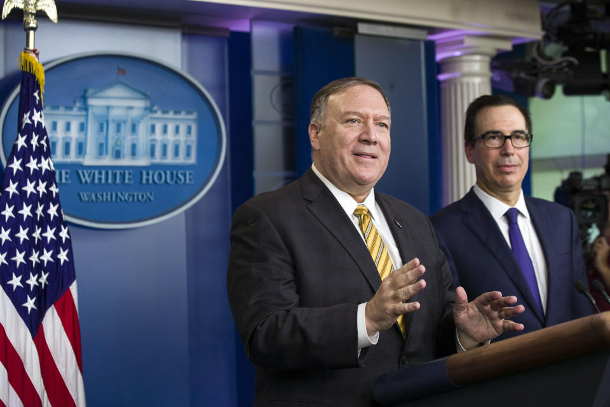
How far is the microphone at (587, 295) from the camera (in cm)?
154.8
